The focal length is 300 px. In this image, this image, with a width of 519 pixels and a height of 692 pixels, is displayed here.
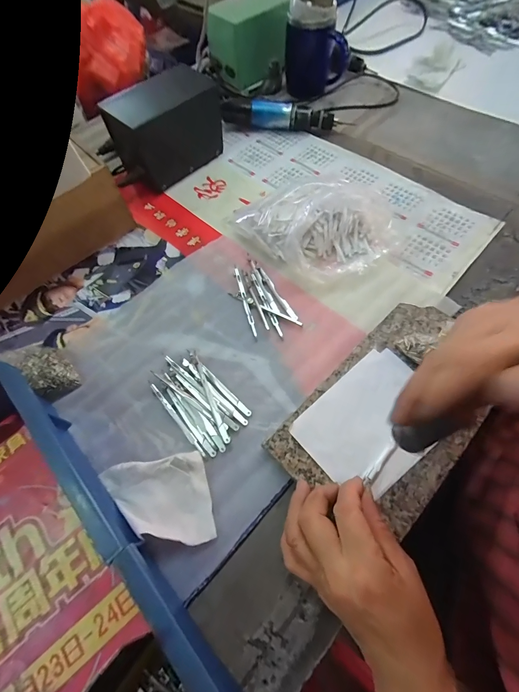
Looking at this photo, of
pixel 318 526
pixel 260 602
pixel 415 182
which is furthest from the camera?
pixel 415 182

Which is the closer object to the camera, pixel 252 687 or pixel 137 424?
pixel 252 687

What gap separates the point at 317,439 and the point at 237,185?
42.9 cm

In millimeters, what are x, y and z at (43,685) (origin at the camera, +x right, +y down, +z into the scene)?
(-168, 264, 235)

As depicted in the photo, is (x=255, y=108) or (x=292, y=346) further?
(x=255, y=108)

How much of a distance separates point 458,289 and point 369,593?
13.91 inches

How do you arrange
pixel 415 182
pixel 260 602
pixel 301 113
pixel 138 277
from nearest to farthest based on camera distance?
pixel 260 602 < pixel 138 277 < pixel 415 182 < pixel 301 113

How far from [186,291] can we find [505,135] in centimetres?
60.4

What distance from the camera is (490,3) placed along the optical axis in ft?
2.353

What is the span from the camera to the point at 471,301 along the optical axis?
0.378 m

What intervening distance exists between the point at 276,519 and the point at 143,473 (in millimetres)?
133

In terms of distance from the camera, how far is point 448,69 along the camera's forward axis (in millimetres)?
634

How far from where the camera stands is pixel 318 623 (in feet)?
0.819

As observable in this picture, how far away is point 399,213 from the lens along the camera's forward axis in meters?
0.452

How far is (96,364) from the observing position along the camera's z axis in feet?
1.183

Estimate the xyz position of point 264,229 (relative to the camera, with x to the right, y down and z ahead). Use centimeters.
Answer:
(0.6, -15.4, 40.0)

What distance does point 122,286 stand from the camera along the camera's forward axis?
0.418m

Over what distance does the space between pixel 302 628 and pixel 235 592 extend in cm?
6.0

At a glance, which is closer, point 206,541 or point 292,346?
point 206,541

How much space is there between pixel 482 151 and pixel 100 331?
2.176 ft

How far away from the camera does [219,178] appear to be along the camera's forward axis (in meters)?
0.511

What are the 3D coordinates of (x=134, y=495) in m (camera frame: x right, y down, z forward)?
(-0.117, 0.140, 0.284)

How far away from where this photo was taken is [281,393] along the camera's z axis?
0.334m
